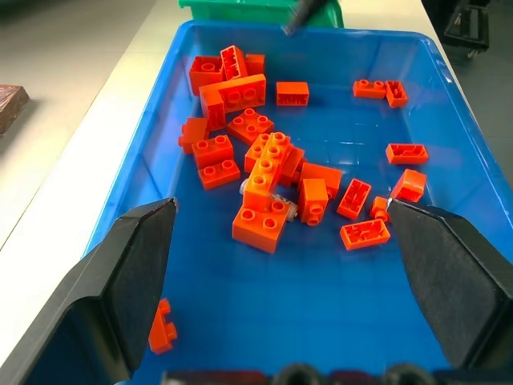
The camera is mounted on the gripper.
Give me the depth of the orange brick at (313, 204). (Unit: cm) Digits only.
21.0

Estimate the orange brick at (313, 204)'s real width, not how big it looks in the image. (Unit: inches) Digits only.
0.8

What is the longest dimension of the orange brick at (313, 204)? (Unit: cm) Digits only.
3.3

